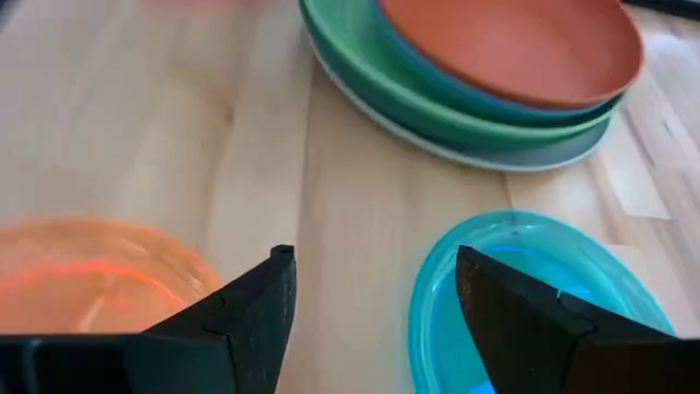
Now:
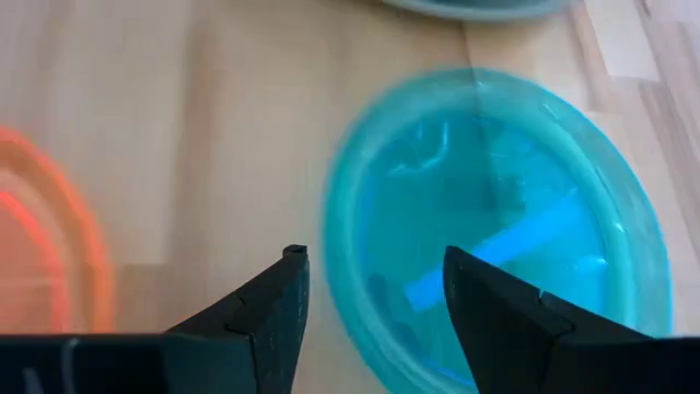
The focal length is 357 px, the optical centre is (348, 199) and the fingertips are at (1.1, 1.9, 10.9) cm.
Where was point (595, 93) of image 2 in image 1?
[615, 230]
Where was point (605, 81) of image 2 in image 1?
[623, 220]
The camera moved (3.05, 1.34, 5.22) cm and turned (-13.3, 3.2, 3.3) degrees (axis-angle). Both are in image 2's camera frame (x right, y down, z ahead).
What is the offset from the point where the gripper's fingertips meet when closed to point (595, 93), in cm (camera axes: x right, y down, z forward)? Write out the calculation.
Match in image 1: (615, 230)
Lens distortion: small
Without the rotation = (615, 230) rotated by (13.3, -3.2, -3.3) degrees = (587, 133)
Shift in y = 133 - 93 = 40 px
Pixels from centre = 133 - 199 = -66 px
Depth = (focal length · move down - pixels from centre · move ahead) / shift = (357 · 1.34 - (-66) · 5.22) / 40 = (478.38 - (-344.52)) / 40 = 822.9 / 40 = 20.6 cm
Right of the camera ≈ 14.5 cm
Down from the camera ≈ -6.2 cm
Offset = (right, down, depth) - fingertips = (14.5, -6.2, 20.6) - (1.1, 1.9, 10.9) = (13.4, -8.1, 9.7) cm
Between the fingers? no
